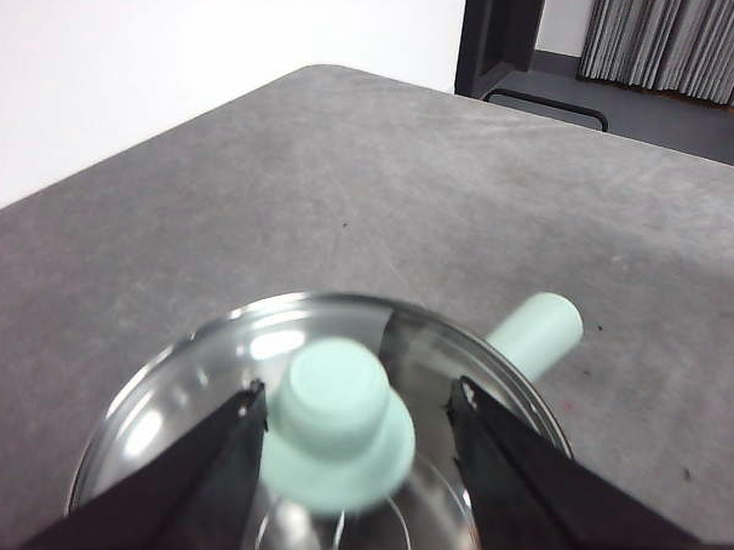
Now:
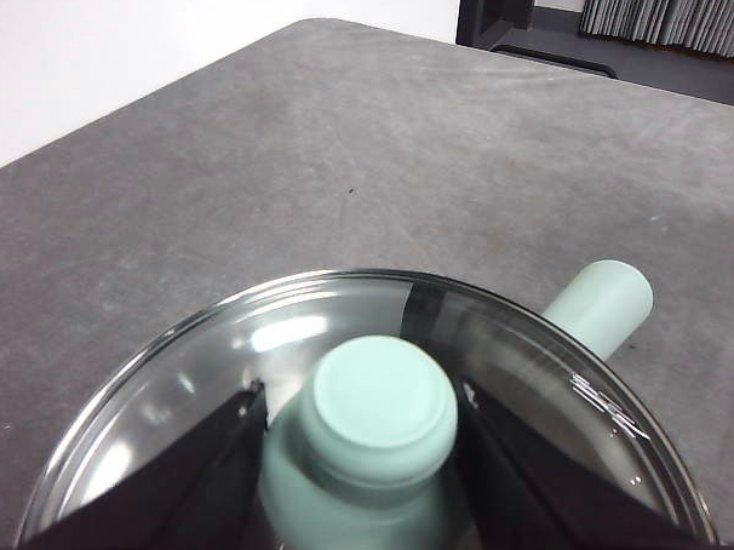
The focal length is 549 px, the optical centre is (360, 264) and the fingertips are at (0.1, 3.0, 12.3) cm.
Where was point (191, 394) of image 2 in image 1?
[203, 390]
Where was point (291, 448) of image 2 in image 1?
[278, 427]
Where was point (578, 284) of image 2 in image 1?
[519, 312]
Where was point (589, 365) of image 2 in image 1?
[510, 376]
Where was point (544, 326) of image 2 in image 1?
[479, 344]
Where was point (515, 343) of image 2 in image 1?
[460, 357]
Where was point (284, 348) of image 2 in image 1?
[276, 357]
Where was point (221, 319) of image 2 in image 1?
[226, 331]
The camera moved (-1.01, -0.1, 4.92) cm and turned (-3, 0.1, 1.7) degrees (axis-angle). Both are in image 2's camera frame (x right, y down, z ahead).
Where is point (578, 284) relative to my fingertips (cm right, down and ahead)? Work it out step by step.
In image 1: (519, 312)
Lens distortion: small
Without the rotation = (519, 312) rotated by (3, -0.1, -1.7) degrees = (518, 278)
Parallax in x = 518 − 578 = -60 px
Pixels from centre = 518 − 360 = 158 px
Depth = (focal length × move right − pixels from centre × move ahead) ÷ parallax = (549 × (-1.01) − 158 × 4.92) ÷ (-60) = (-554.49 − 777.36) ÷ (-60) = -1331.85 ÷ (-60) = 22.2 cm
Right of the camera = (x − centre x) × depth ÷ focal length = (578 − 360) × 22.2 ÷ 549 = 8.8 cm
Down from the camera = (y − centre y) × depth ÷ focal length = (284 − 264) × 22.2 ÷ 549 = 0.8 cm
From the fingertips = (right, down, depth) − fingertips = (8.8, 0.8, 22.2) − (0.1, 3.0, 12.3) = (8.7, -2.2, 9.9) cm
Would the fingertips close on that exact spot? no
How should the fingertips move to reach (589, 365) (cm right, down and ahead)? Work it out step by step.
In image 1: (510, 376)
Lens distortion: small
Without the rotation = (510, 376) rotated by (3, -0.1, -1.7) degrees = (510, 342)
Parallax in x = 510 − 589 = -79 px
Pixels from centre = 510 − 360 = 150 px
Depth = (focal length × move right − pixels from centre × move ahead) ÷ parallax = (549 × (-1.01) − 150 × 4.92) ÷ (-79) = (-554.49 − 738) ÷ (-79) = -1292.49 ÷ (-79) = 16.4 cm
Right of the camera = (x − centre x) × depth ÷ focal length = (589 − 360) × 16.4 ÷ 549 = 6.8 cm
Down from the camera = (y − centre y) × depth ÷ focal length = (365 − 264) × 16.4 ÷ 549 = 3.0 cm
From the fingertips = (right, down, depth) − fingertips = (6.8, 3.0, 16.4) − (0.1, 3.0, 12.3) = (6.7, 0.0, 4.1) cm
Would the fingertips close on that exact spot? no
